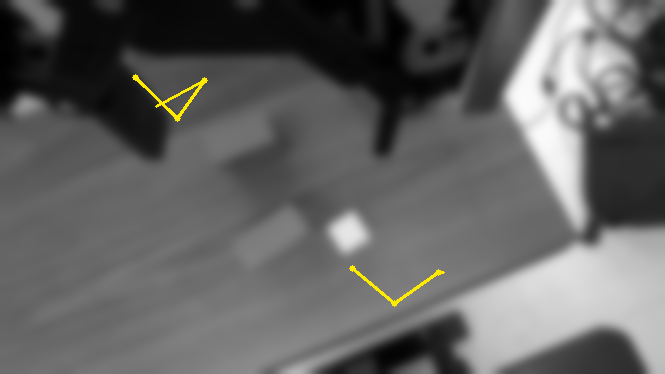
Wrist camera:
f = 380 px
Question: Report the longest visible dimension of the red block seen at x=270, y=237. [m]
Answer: Probably 0.060m.

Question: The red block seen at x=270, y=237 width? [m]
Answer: About 0.031m, judging by the image.

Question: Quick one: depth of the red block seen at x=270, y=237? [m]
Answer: Maybe 0.324m.

